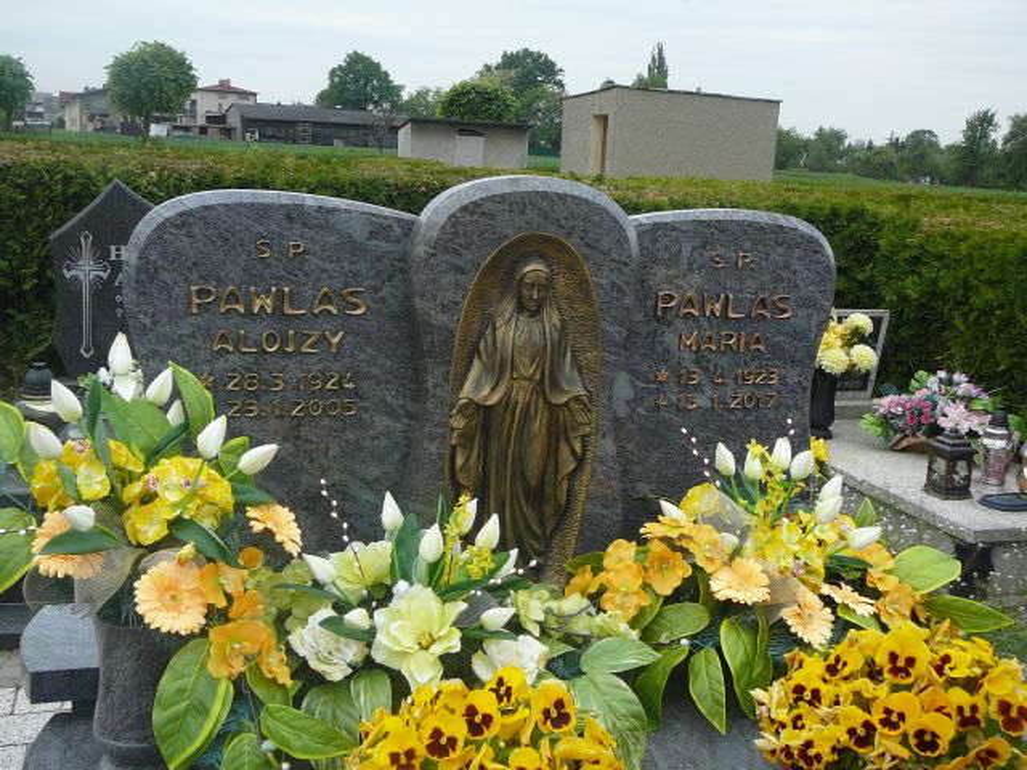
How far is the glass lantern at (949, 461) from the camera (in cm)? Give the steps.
Opposite edges: (949, 430), (949, 500)
True size: about 26.9 cm
Apparent size = 500 - 430 = 70 px
Focal length: about 1160 px
Distance from the camera = focal length * true size / apparent size = 1160 * 26.9 / 70 = 445.8 cm
